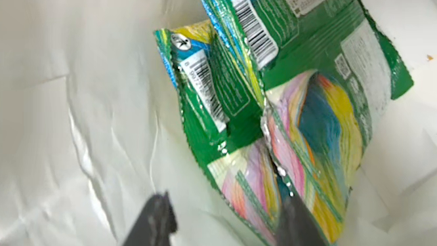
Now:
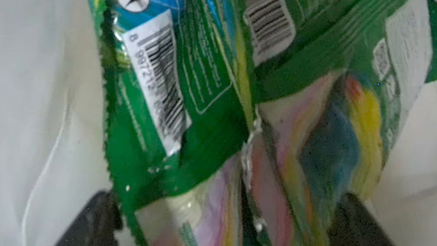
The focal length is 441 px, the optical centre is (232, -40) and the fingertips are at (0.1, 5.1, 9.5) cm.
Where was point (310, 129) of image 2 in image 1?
[300, 106]
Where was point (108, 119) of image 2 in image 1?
[182, 116]
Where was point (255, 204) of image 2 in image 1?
[276, 158]
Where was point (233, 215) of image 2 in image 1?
[266, 165]
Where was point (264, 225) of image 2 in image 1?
[286, 172]
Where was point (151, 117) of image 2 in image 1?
[206, 109]
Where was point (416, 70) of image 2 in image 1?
[376, 78]
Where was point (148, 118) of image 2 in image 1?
[204, 110]
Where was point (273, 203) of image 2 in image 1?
[288, 156]
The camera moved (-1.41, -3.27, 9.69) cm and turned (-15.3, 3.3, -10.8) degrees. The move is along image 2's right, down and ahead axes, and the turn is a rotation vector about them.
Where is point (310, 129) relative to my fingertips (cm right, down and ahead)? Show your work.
Same point in image 1: (300, 106)
Lens distortion: small
Without the rotation = (300, 106) rotated by (15.3, -3.3, 10.8) degrees = (255, -9)
Parallax in y = -9 - 129 = -138 px
Pixels from centre = -9 - (-40) = 31 px
Depth = (focal length * move down - pixels from centre * move ahead) / parallax = (441 * (-3.27) - 31 * 9.69) / (-138) = (-1442.07 - 300.39) / (-138) = -1742.46 / (-138) = 12.6 cm
Right of the camera: about 2.3 cm
Down from the camera: about 4.5 cm
From the fingertips = (right, down, depth) - fingertips = (2.3, 4.5, 12.6) - (0.1, 5.1, 9.5) = (2.2, -0.6, 3.1) cm
Is that point where the fingertips would close? no
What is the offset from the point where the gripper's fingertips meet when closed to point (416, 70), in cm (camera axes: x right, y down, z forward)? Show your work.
Same point in image 1: (376, 78)
Lens distortion: small
Without the rotation = (376, 78) rotated by (15.3, -3.3, 10.8) degrees = (331, -22)
Parallax in y = -22 - 70 = -92 px
Pixels from centre = -22 - (-40) = 18 px
Depth = (focal length * move down - pixels from centre * move ahead) / parallax = (441 * (-3.27) - 18 * 9.69) / (-92) = (-1442.07 - 174.42) / (-92) = -1616.49 / (-92) = 17.6 cm
Right of the camera: about 7.3 cm
Down from the camera: about 4.1 cm
From the fingertips = (right, down, depth) - fingertips = (7.3, 4.1, 17.6) - (0.1, 5.1, 9.5) = (7.2, -1.0, 8.1) cm
Is that point where the fingertips would close? no
